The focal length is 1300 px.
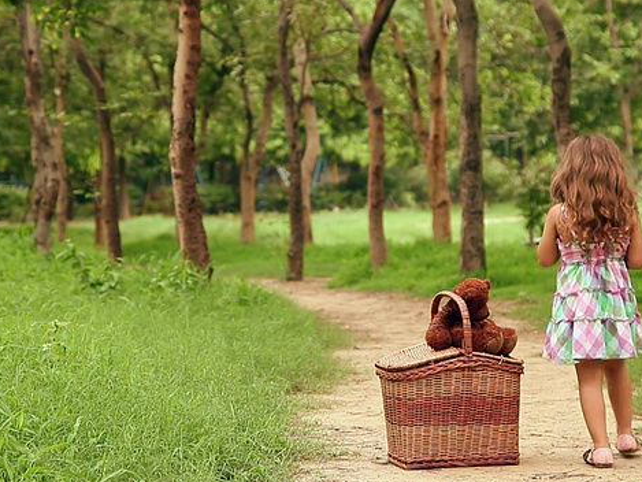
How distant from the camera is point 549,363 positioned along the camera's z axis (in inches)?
474

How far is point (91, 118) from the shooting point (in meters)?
35.2

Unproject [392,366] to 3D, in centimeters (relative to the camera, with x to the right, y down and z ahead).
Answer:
(38, 67, 696)

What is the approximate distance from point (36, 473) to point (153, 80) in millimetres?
25949

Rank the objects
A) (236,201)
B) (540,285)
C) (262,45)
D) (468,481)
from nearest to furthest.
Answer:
(468,481), (540,285), (262,45), (236,201)

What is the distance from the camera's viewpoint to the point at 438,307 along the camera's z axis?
7.60 meters

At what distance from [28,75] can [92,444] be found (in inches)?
695

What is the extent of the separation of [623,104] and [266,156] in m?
22.4

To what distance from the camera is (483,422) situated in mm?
6889

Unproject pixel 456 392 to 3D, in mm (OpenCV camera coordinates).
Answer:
(717, 800, 6866)

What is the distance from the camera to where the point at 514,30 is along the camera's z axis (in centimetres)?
2763

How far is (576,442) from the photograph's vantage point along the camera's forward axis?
781 cm

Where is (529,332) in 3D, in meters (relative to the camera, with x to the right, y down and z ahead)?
(2.36, 1.03, 14.71)

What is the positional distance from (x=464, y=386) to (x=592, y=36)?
28.7 metres

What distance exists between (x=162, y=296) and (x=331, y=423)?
5.37 m

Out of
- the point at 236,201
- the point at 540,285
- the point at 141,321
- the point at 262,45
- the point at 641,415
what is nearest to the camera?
the point at 641,415

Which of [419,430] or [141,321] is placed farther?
[141,321]

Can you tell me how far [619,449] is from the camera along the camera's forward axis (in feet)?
23.3

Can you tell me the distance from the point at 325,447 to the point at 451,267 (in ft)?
45.4

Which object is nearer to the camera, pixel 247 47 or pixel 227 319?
pixel 227 319

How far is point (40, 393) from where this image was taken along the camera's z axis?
665 centimetres

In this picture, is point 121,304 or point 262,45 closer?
point 121,304

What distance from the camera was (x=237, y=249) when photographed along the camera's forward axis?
32282mm
